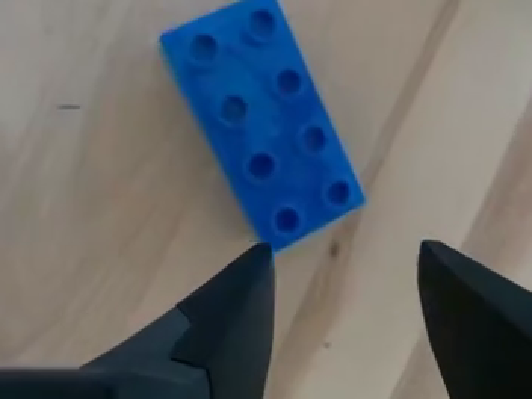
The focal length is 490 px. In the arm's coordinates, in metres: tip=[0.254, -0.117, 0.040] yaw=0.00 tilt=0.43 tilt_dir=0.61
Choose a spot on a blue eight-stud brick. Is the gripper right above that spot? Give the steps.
Blue eight-stud brick: pixel (263, 118)
Where the gripper would land: (302, 239)
Error right in the image ≈ -0.011 m
Error up in the image ≈ 0.033 m
Image right, in the arm's axes = (cos(yaw), sin(yaw)) = (cos(0.00), sin(0.00)) = (1.000, 0.000)
Image up, in the arm's axes = (-sin(yaw), cos(yaw)) = (0.000, 1.000)
Move = error right × image right + error up × image up = -0.011 × (1.000, 0.000) + 0.033 × (0.000, 1.000) = (-0.011, 0.033) m
Target = tip + move = (0.254, -0.117) + (-0.011, 0.033) = (0.243, -0.084) m
Distance to move = √((-0.011)² + 0.033²) = 0.035 m
Lined up (within 0.02 m)? 0.035 ≥ 0.02, so no
